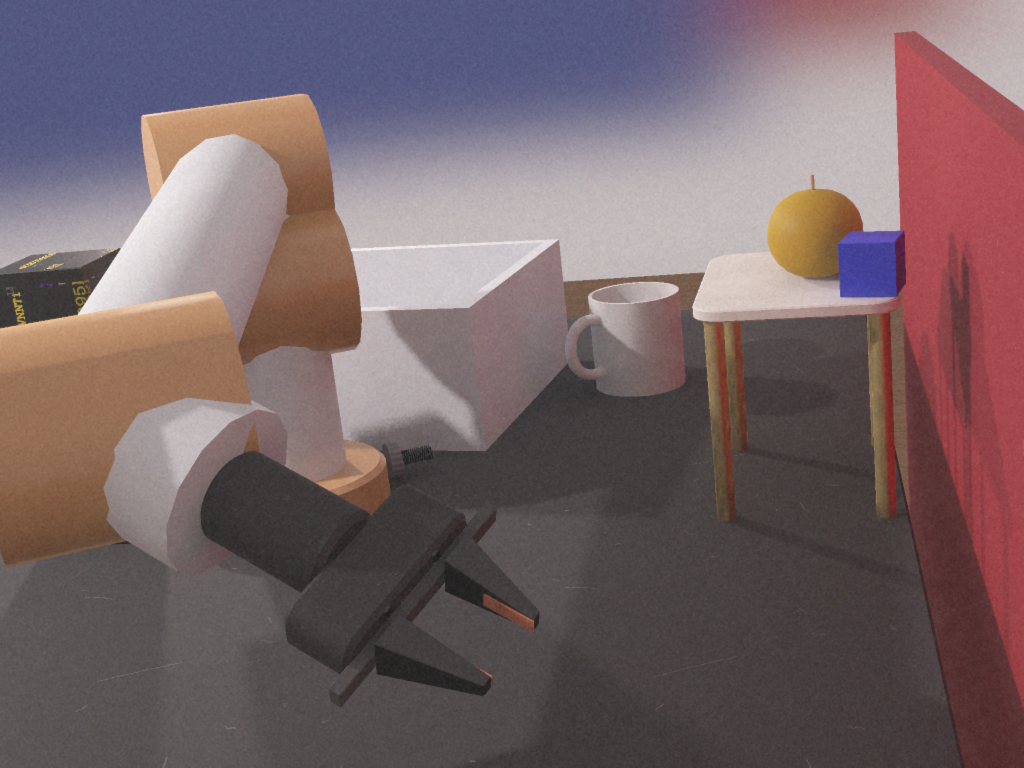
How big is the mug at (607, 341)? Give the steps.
Physical span ≈ 10.4 cm
Edges: (565, 344), (681, 336)
Apparent span = √((681 - 565)² + (344 - 336)²) = 116 px
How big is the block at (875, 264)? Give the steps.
Physical span ≈ 4.2 cm
Edges: (839, 264), (905, 264)
Apparent span = 905 - 839 = 66 px
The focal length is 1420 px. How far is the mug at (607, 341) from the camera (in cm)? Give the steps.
Distance = focal length · physical span / apparent span = 1420 · 10.4 / 116 = 127.3 cm
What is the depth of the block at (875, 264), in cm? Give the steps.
Distance = focal length · physical span / apparent span = 1420 · 4.2 / 66 = 90.4 cm
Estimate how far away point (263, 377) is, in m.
0.99
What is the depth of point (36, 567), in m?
1.01
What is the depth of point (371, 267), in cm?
141.0
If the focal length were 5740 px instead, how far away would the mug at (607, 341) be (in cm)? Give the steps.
Distance = focal length · physical span / apparent span = 5740 · 10.4 / 116 = 514.6 cm
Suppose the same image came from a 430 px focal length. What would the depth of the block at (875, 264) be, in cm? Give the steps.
Distance = focal length · physical span / apparent span = 430 · 4.2 / 66 = 27.4 cm
